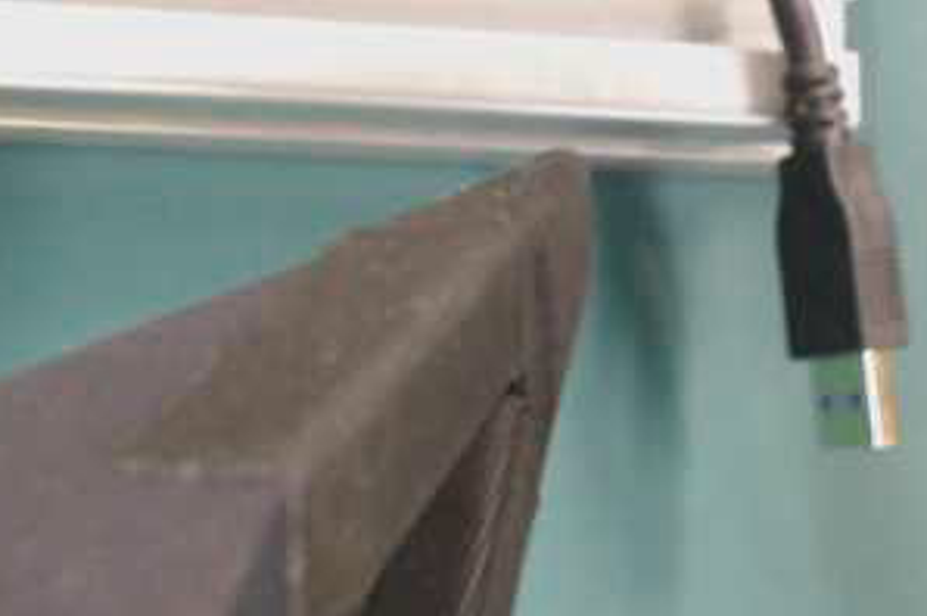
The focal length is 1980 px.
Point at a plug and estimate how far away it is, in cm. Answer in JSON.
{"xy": [838, 225], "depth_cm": 26.2}
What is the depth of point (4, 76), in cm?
25.2
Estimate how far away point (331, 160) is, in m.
0.29
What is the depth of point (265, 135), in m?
0.28
